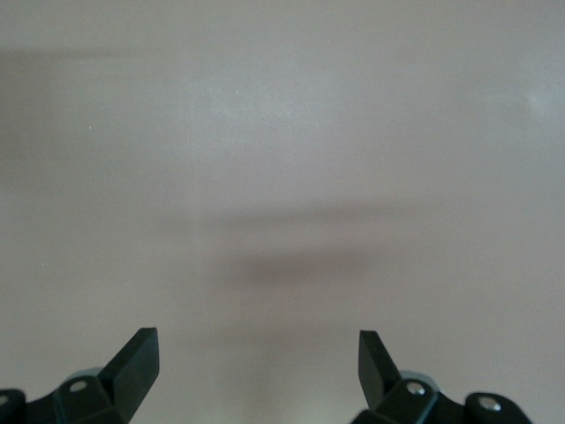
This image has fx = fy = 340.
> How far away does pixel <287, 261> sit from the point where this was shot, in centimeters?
Roughly 58 centimetres
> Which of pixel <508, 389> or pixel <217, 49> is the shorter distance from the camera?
Pixel <217, 49>
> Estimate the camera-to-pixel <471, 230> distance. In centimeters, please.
Roughly 57 centimetres
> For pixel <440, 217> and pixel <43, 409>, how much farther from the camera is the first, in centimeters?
Roughly 46 centimetres
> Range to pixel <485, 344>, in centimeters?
Roughly 60 centimetres
